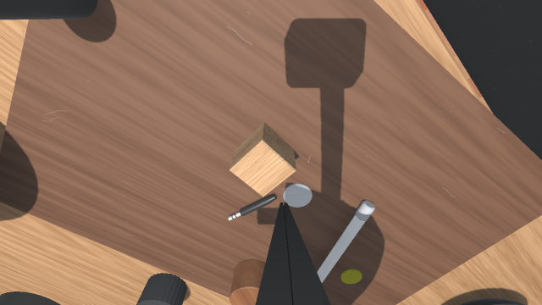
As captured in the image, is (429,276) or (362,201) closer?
(362,201)

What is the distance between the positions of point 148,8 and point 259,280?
0.23 m

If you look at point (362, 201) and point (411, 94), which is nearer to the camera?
point (411, 94)

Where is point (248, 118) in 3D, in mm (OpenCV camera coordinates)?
(-16, -25, 183)

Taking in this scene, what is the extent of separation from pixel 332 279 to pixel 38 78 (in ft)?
1.00

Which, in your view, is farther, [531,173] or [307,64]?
[531,173]

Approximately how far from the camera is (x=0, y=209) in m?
0.23

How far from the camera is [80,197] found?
0.721ft

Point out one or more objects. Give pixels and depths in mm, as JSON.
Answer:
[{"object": "plug", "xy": [254, 207], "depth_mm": 214}, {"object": "cylinder", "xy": [246, 282], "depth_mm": 232}, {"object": "block", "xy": [263, 160], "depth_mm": 162}, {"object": "cap", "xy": [163, 291], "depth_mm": 254}, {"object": "pencil", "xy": [345, 238], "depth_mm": 225}, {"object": "coin", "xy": [297, 195], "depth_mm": 213}]

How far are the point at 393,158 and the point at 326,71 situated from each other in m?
0.09

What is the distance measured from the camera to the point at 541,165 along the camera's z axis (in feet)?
0.65

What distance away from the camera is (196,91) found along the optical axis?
17.4 centimetres

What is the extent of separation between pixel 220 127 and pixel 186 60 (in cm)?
5.0

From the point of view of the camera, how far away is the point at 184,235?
9.43 inches

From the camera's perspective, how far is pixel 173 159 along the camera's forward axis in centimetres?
20.0

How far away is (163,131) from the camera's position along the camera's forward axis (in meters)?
0.19

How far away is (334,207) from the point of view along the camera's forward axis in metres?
0.22

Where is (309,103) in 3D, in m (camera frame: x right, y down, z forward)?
(0.027, -0.034, 0.177)
